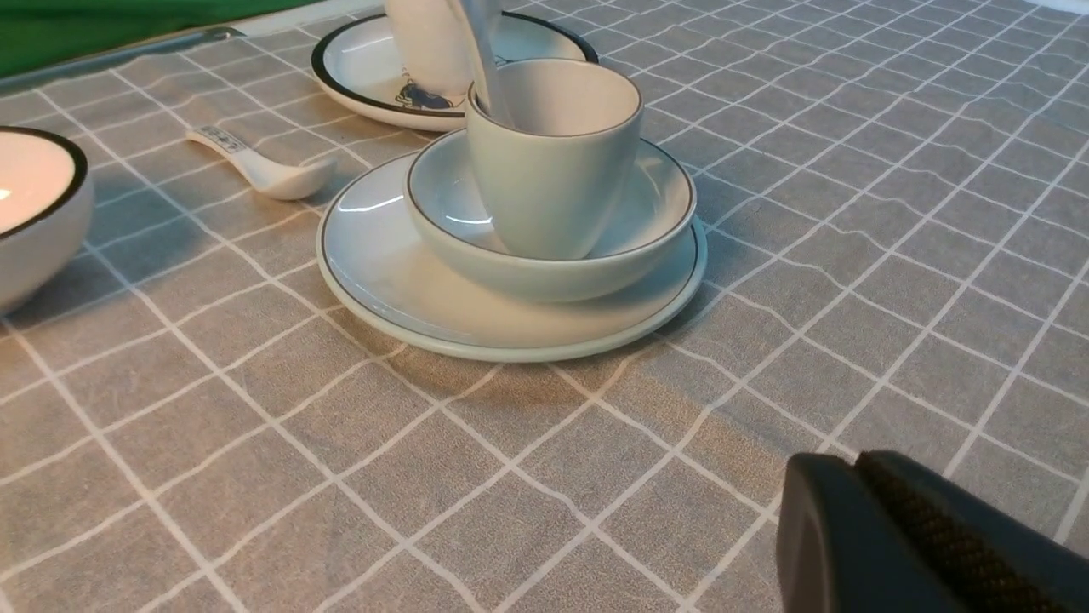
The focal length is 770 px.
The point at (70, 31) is 0.7in above the tabletop.
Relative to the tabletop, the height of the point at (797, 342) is 0.0in.
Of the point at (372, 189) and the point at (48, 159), the point at (372, 189) is lower.
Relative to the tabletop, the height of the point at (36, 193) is 1.4in.
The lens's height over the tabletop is 8.7in.
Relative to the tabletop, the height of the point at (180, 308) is 0.0in.
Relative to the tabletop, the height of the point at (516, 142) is 3.3in.
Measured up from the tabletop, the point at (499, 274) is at 1.7in.
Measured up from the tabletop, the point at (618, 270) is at 1.7in.
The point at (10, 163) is 1.6in above the tabletop.
